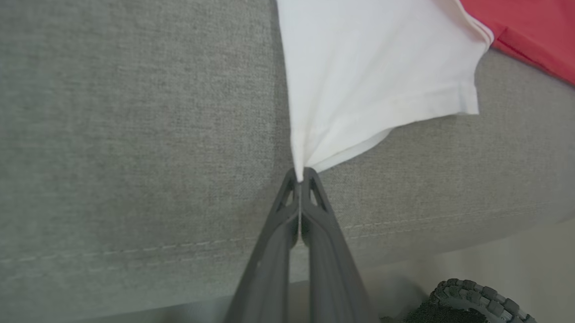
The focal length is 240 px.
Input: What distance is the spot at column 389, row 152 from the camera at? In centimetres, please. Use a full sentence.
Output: The z-distance from the camera to the spot at column 389, row 152 is 13.0 centimetres.
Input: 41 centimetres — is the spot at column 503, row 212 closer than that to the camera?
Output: yes
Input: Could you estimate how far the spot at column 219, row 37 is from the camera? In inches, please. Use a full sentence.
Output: The distance from the camera to the spot at column 219, row 37 is 3.8 inches.
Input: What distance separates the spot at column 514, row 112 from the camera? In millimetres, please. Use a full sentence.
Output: The distance from the camera to the spot at column 514, row 112 is 168 millimetres.
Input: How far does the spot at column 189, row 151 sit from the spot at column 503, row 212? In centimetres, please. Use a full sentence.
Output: A straight line from the spot at column 503, row 212 to the spot at column 189, row 151 would be 23.0 centimetres long.
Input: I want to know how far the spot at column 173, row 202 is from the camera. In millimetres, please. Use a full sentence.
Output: The z-distance from the camera to the spot at column 173, row 202 is 97 millimetres.
